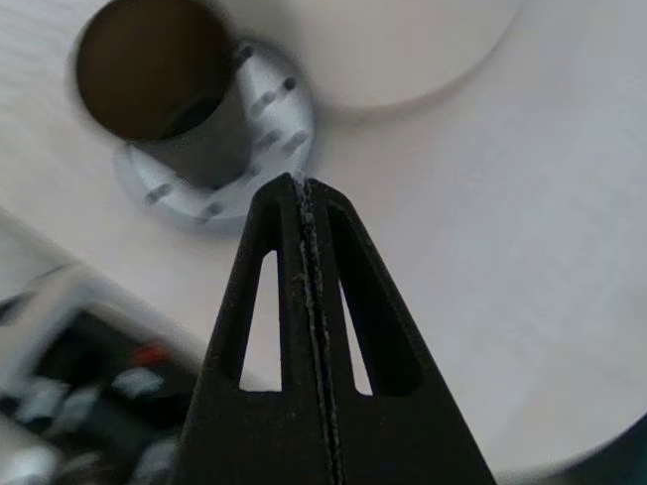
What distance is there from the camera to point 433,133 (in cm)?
42.3

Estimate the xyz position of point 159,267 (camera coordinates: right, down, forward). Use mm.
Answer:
(-111, 17, 420)

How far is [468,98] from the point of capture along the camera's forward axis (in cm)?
42.5

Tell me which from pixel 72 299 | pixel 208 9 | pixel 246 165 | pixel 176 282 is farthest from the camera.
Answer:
pixel 72 299

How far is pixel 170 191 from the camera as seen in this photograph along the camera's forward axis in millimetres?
377

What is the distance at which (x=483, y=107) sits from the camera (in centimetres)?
42.4

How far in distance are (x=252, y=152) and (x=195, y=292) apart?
0.10 m

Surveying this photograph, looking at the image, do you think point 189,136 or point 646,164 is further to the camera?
point 646,164

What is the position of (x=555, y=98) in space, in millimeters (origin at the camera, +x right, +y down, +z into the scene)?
(143, -91, 423)

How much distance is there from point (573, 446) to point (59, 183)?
14.54 inches

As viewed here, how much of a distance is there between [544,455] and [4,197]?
391 mm

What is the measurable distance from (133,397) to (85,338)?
0.397 feet

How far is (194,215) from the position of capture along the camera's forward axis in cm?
37.3

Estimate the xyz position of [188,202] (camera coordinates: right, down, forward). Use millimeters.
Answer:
(-81, -24, 375)

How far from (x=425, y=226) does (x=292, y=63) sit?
131mm

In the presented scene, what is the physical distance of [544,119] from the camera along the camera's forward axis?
42.2 centimetres

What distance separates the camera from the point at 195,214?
1.225 feet

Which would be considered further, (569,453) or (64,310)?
(64,310)

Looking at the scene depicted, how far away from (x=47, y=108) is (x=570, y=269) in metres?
0.37

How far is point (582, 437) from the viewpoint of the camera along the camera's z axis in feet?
1.31

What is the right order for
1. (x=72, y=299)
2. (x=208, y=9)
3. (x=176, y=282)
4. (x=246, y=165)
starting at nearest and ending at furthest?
(x=208, y=9)
(x=246, y=165)
(x=176, y=282)
(x=72, y=299)

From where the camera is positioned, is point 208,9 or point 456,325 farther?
point 456,325

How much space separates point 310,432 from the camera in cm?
7.2
